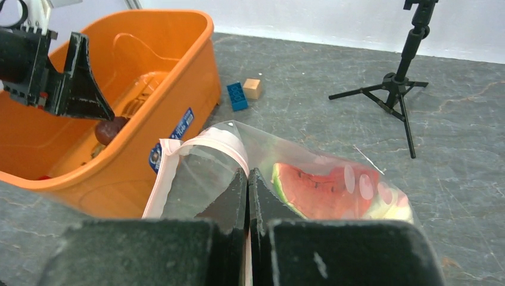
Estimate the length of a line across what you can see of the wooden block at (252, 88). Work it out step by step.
Physical size ~ 4.0 cm
Edges: (252, 78), (252, 98)
Apparent size = 98 - 78 = 20 px
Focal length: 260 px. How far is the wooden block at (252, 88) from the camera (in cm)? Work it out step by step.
Distance from the camera = focal length * physical size / apparent size = 260 * 4.0 / 20 = 52.0 cm
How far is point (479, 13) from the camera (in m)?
0.483
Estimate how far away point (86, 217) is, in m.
0.420
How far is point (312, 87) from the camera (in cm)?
53.8
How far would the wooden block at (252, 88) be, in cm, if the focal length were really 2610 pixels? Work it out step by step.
Distance from the camera = focal length * physical size / apparent size = 2610 * 4.0 / 20 = 522.0 cm
